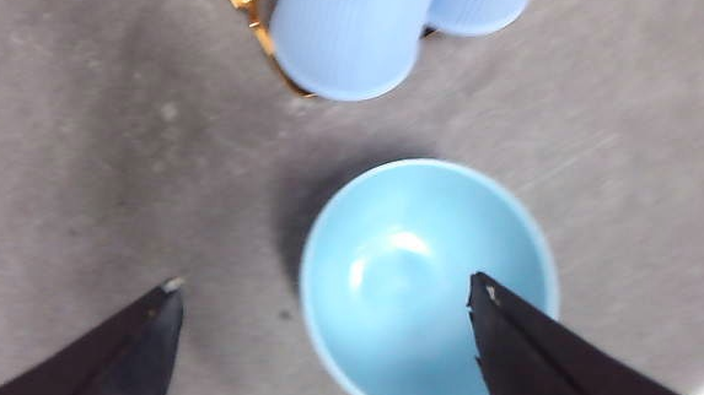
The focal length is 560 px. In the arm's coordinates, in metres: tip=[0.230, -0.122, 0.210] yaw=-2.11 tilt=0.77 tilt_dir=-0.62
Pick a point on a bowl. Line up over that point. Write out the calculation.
Bowl: pixel (398, 243)
Spot straight below the gripper: (304, 356)
Error right in the picture: about 0.054 m
Error up in the picture: about 0.060 m
Picture right, in the arm's axes = (cos(yaw), sin(yaw)) = (cos(-2.11), sin(-2.11)) = (-0.513, -0.858)
Picture up, in the arm's axes = (-sin(yaw), cos(yaw)) = (0.858, -0.513)
Move = error right * picture right + error up * picture up = 0.054 * (-0.513, -0.858) + 0.060 * (0.858, -0.513) = (0.024, -0.077) m
New position = tip + move = (0.230, -0.122) + (0.024, -0.077) = (0.254, -0.199) m
Distance to move = sqrt(0.024^2 + (-0.077)^2) = 0.081 m
Already lined up (within 0.02 m)? 0.081 >= 0.02, so no
